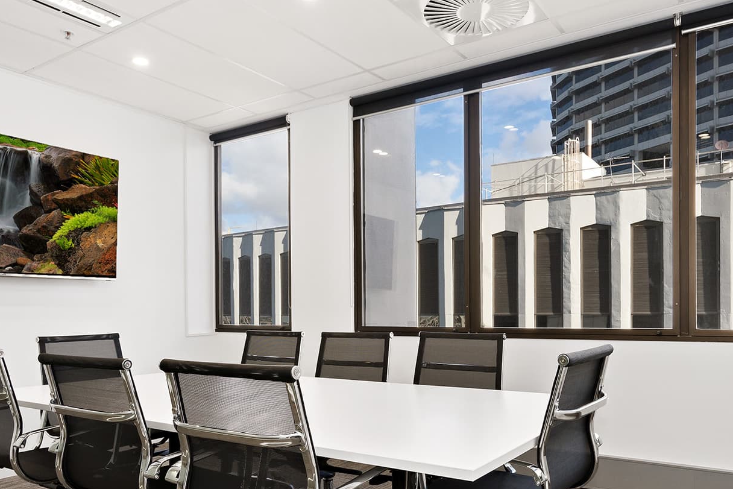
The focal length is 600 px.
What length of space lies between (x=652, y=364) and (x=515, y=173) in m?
1.62

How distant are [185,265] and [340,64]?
98.9 inches

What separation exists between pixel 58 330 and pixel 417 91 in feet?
11.0

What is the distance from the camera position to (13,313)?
4.49 m

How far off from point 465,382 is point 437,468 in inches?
68.9

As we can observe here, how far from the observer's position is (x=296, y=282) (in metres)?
5.29

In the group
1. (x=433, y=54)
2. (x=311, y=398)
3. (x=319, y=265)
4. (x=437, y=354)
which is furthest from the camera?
(x=319, y=265)

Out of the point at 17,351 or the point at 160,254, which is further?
the point at 160,254

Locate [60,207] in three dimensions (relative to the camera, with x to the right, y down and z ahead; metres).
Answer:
(-2.34, -0.26, 4.78)

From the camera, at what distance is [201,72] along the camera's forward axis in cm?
466

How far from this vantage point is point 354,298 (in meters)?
4.95

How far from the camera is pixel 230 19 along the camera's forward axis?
383 centimetres

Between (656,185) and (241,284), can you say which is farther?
(241,284)

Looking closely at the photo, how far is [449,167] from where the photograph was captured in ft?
15.5

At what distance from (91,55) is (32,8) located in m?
0.65

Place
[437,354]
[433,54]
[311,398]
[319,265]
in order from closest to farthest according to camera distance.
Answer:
[311,398] → [437,354] → [433,54] → [319,265]

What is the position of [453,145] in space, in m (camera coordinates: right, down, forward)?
(0.67, -0.74, 4.71)

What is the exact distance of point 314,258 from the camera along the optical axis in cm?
520

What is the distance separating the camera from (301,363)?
15.8ft

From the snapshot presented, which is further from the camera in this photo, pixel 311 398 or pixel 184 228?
pixel 184 228

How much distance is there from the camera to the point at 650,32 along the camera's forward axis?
12.7 ft

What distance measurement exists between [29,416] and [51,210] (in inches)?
60.8

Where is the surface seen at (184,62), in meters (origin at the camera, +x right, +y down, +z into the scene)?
(-1.28, -1.26, 4.49)
